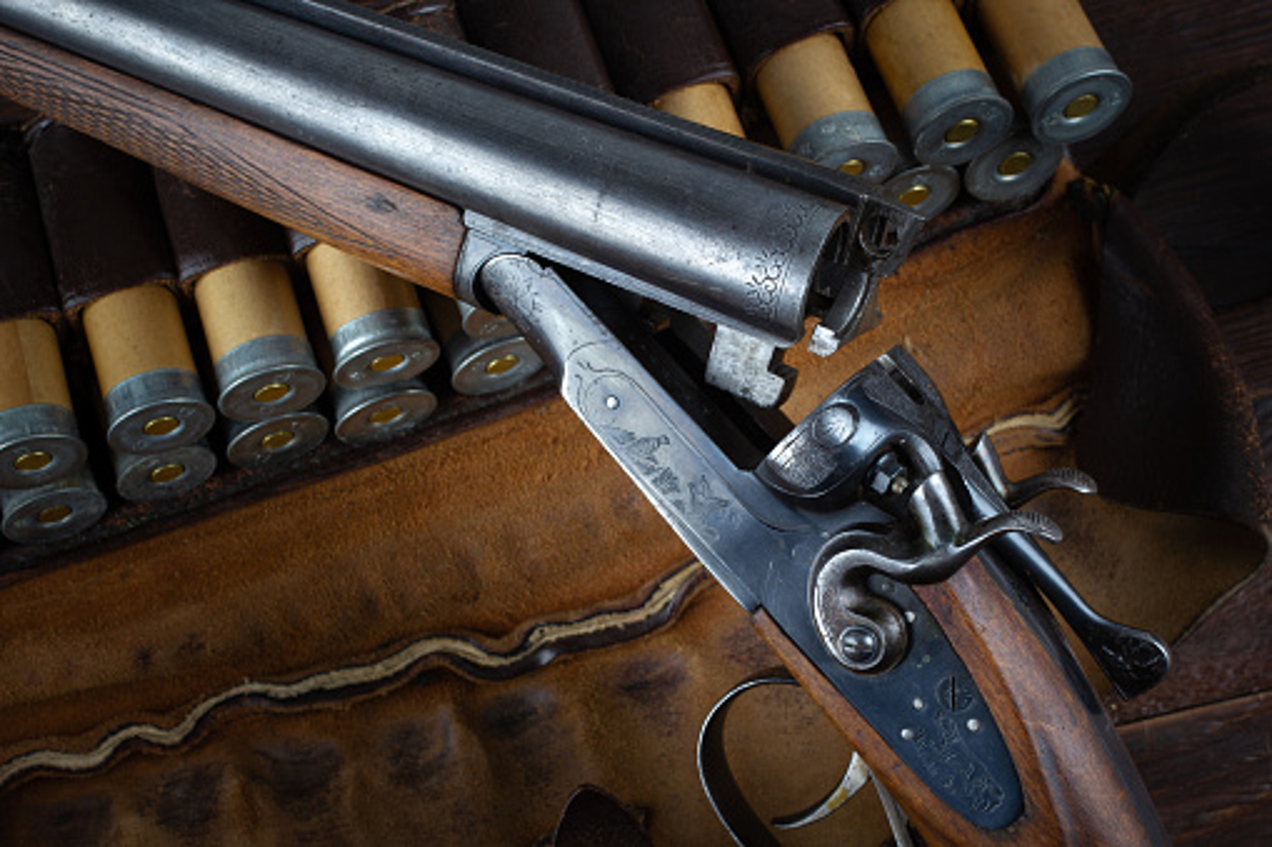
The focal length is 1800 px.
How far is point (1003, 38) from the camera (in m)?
0.395
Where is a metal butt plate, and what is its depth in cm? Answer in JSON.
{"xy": [158, 411], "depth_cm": 37.2}
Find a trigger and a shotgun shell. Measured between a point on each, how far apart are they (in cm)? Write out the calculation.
Trigger: pixel (830, 800), depth ≈ 37.1 cm
Shotgun shell: pixel (146, 371), depth ≈ 37.4 cm
Difference across the image ≈ 16.8 cm
Depth difference = 37.4 - 37.1 = 0.3 cm
Total distance = √(difference across the image² + depth difference²) = √(16.8² + 0.3²) = 16.8 cm
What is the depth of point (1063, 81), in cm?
38.0
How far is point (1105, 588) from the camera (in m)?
0.417
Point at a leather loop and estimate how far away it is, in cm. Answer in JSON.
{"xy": [98, 218], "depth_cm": 38.8}
